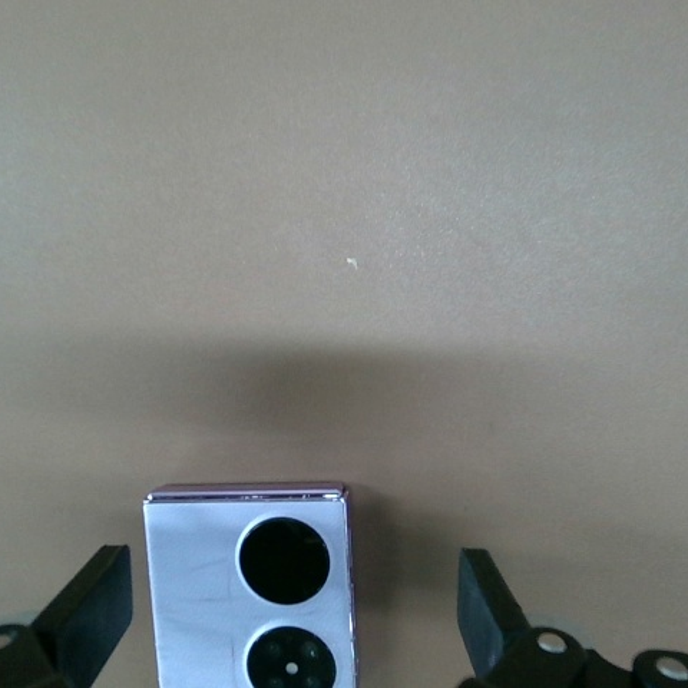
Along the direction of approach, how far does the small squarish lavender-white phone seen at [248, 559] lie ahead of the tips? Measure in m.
~0.03 meters
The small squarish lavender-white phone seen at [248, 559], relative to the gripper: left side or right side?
left
